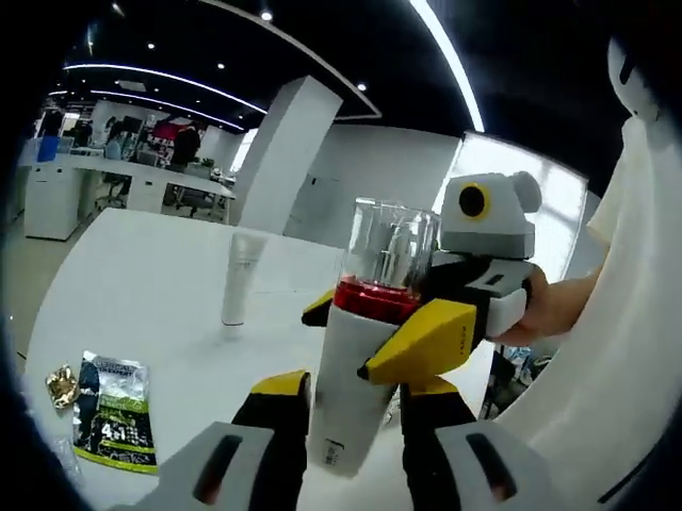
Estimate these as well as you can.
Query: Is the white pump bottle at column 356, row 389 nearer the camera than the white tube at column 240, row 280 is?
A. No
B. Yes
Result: B. Yes
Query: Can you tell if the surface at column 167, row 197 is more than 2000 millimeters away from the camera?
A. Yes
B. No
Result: A. Yes
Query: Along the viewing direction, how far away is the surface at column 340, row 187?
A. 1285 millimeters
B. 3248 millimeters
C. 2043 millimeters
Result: B. 3248 millimeters
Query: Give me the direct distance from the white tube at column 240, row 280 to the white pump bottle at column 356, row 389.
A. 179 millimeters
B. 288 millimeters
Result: B. 288 millimeters
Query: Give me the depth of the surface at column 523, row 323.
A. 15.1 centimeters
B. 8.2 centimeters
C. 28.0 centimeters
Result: A. 15.1 centimeters
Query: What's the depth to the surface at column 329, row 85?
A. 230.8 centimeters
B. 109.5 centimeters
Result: A. 230.8 centimeters
